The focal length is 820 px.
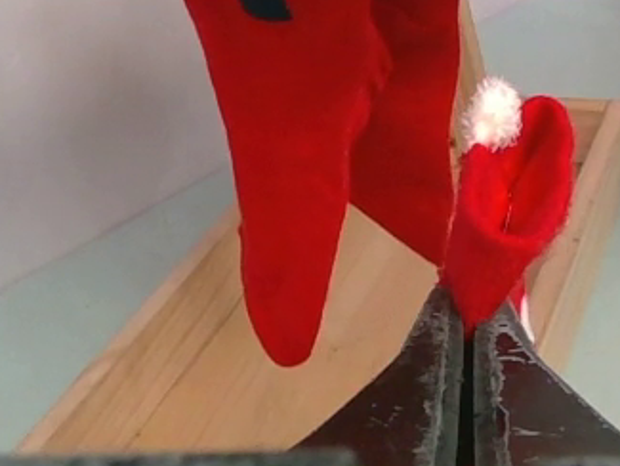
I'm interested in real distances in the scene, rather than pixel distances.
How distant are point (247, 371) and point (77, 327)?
14.7 cm

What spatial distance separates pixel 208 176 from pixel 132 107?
0.290 feet

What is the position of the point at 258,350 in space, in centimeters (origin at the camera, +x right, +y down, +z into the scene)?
(-2.8, 7.1, 51.7)

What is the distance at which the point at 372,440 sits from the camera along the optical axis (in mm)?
83

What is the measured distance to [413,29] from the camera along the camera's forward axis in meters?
0.245

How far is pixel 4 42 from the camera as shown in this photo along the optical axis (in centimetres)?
57.7

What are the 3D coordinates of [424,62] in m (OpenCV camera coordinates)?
(0.036, -0.053, 0.251)

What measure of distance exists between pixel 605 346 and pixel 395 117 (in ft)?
0.823

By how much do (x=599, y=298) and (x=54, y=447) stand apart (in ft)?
1.004

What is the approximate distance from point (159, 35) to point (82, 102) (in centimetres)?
7.2

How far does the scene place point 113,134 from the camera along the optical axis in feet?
2.109

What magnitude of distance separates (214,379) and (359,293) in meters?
0.101

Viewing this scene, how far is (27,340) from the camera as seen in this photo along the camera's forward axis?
59.8cm

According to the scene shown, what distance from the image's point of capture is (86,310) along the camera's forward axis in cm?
60.5

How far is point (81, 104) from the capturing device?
621 mm

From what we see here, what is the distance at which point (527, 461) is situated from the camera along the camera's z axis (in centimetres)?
7.3

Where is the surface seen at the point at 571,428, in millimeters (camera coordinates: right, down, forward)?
(27, 20, 81)

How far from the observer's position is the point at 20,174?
62.0 centimetres
